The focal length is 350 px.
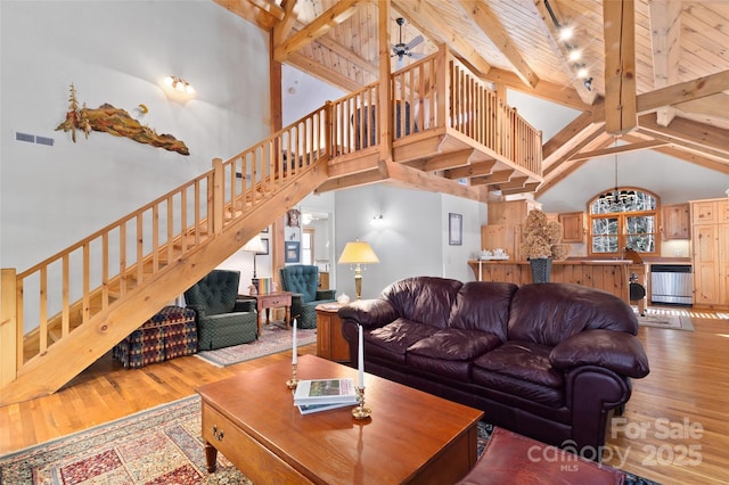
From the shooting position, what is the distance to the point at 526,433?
2129mm

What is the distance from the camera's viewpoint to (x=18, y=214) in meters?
3.52

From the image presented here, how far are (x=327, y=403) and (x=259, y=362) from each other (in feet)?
7.75

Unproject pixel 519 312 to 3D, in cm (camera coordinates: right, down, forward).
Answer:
(127, 57, 282)

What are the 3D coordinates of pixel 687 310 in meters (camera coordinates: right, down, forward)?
(6.17, 1.29, 6.62)

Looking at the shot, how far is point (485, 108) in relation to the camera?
450cm

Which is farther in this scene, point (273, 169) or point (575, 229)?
point (575, 229)

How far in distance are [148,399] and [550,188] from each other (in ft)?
32.0

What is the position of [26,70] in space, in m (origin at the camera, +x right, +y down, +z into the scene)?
(-3.50, -1.79, 3.59)

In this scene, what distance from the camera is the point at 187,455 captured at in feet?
6.57

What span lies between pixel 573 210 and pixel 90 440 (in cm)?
1016

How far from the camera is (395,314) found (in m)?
3.48

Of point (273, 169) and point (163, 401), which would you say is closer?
point (163, 401)

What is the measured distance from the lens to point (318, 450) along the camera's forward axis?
1.31 metres

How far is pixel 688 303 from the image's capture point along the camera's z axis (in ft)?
22.9

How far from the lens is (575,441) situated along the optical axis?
192cm

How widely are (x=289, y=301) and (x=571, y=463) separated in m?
4.34

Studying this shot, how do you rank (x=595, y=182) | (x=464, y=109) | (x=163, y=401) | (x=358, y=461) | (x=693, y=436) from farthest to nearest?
1. (x=595, y=182)
2. (x=464, y=109)
3. (x=163, y=401)
4. (x=693, y=436)
5. (x=358, y=461)

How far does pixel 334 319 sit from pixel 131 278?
7.23 feet

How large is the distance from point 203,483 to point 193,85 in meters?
4.96

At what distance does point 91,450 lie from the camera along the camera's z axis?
2084 millimetres

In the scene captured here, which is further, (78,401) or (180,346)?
(180,346)

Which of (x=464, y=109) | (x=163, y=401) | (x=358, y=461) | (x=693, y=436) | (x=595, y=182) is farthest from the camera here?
(x=595, y=182)
